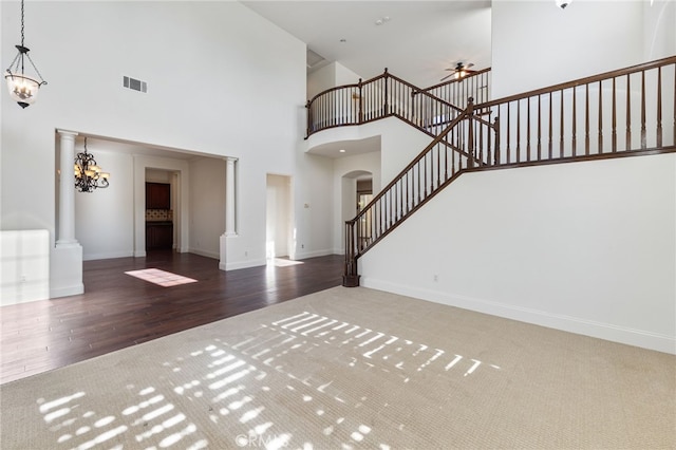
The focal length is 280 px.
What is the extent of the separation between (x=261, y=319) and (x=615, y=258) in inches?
153

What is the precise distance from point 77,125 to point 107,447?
4.86 m

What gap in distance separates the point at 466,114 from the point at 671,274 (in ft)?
9.07

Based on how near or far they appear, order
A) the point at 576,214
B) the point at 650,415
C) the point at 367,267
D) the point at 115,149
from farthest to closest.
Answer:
the point at 115,149
the point at 367,267
the point at 576,214
the point at 650,415

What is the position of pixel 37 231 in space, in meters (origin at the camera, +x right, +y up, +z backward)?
(-4.35, -0.10, -4.02)

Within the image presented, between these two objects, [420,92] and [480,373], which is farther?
[420,92]

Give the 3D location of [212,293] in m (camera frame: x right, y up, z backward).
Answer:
(-2.04, -1.11, -4.53)

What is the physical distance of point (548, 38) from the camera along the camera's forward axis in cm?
456

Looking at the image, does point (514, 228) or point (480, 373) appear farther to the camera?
point (514, 228)

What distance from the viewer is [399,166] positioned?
19.9 ft

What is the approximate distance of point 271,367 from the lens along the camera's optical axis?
233 centimetres

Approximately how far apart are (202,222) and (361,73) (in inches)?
289

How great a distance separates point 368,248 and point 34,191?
5.06 m

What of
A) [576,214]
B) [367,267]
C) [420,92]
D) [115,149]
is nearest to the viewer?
[576,214]

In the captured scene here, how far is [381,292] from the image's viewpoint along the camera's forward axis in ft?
14.9

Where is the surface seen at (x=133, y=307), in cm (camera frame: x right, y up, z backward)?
(-280, -114, -381)

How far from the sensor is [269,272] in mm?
6215

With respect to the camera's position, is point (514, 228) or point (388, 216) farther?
point (388, 216)

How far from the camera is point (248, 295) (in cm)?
442

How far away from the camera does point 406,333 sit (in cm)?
301

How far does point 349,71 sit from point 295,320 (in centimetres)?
879

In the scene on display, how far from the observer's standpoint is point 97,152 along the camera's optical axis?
25.1 feet

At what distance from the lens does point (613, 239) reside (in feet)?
9.32
